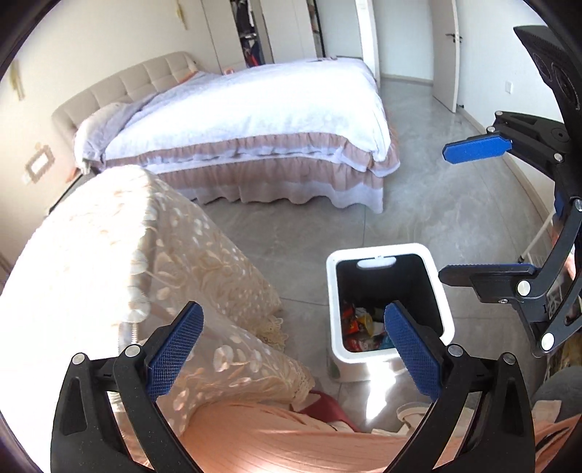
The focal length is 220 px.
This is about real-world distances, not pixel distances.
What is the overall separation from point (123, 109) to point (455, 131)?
105.75 inches

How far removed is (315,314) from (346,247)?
0.269 metres

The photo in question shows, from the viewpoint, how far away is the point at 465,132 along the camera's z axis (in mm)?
1308

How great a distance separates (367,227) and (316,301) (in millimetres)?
351

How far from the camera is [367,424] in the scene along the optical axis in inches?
16.10

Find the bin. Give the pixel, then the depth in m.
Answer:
(389, 251), 0.395 m

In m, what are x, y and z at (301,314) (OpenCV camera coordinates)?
(0.028, 0.211, 0.652)

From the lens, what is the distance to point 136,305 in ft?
0.354

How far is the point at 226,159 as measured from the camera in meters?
0.833

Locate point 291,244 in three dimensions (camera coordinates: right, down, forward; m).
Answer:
(-0.001, 0.001, 0.832)

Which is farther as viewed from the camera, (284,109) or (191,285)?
(284,109)

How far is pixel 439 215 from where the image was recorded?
0.795m

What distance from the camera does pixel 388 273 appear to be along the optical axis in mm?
447

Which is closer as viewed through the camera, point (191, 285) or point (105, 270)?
point (105, 270)

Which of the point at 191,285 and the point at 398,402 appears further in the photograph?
the point at 398,402

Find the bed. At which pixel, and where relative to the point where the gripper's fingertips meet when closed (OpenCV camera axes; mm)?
(247, 120), offset (-152, -458, 544)

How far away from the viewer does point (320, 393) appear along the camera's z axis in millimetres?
475

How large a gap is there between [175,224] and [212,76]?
262.5cm

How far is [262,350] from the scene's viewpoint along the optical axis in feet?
0.726
